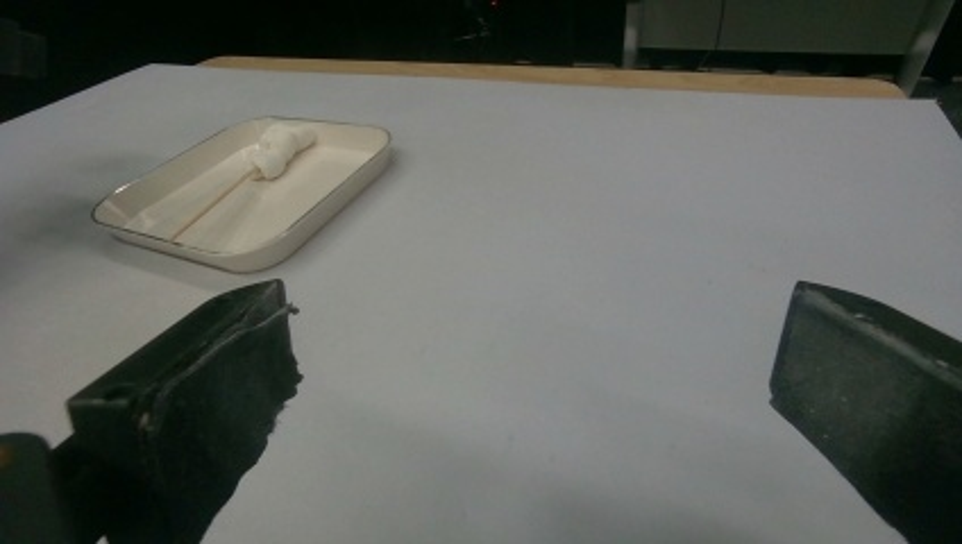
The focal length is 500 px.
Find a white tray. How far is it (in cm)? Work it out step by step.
Position in the image: (259, 223)
Opposite edges: (158, 248), (373, 127)
Span in the image = √((373 − 158)² + (248 − 127)²) = 247 px
Actual span ≈ 15.7 cm
Distance from the camera = focal length × actual span / span in the image = 500 × 15.7 / 247 = 31.8 cm
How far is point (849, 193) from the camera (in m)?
0.259
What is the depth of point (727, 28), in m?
1.487
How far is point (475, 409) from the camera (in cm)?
18.5
